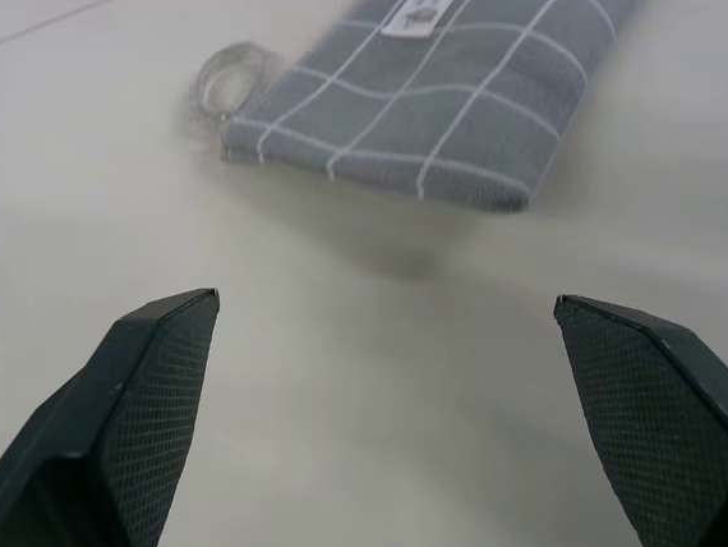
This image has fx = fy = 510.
The camera sees pixel (572,107) at a depth of 0.178 m.
Of pixel (626,321) and pixel (506,162), the camera is farther from pixel (506,162).
The estimated distance from pixel (626,321) to pixel (572,107) is 0.123 m.
Comparing how far pixel (525,41) and pixel (138,491) are from the camera, the nearer is pixel (138,491).
From the look of it, pixel (606,311) is 0.087 m from the camera.
